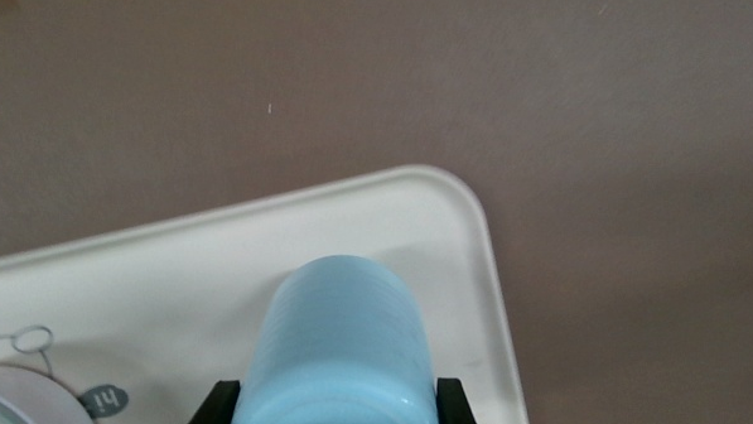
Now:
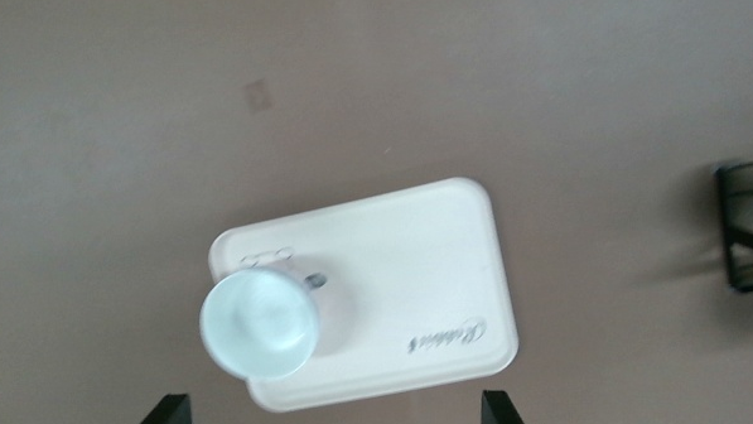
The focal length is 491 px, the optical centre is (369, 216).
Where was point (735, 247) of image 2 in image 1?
out of view
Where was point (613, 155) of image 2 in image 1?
[724, 130]
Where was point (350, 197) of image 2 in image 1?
[186, 210]
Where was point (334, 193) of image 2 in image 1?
[152, 202]
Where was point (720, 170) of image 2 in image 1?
out of view
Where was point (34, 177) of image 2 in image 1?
out of view
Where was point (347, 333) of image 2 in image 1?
out of view
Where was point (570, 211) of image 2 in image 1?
[647, 242]
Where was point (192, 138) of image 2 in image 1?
out of view
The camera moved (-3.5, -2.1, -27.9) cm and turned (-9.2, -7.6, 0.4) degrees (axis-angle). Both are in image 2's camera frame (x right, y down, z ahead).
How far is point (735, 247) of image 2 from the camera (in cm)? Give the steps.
Match in image 1: out of view, so can't triangulate
Depth ~ 48.7 cm
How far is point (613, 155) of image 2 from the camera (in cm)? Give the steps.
Match in image 1: (724, 130)
Lens distortion: small
Without the rotation = (724, 130) rotated by (9.2, 7.6, -0.4) degrees = (854, 26)
Shift in x = 854 - 613 = 241 px
Pixels from centre = 854 - 369 = 485 px
Depth = (focal length * move right - pixels from centre * move ahead) / shift = (491 * (-3.5) - 485 * (-27.9)) / 241 = (-1718.5 - (-13531.5)) / 241 = 11813 / 241 = 49.0 cm
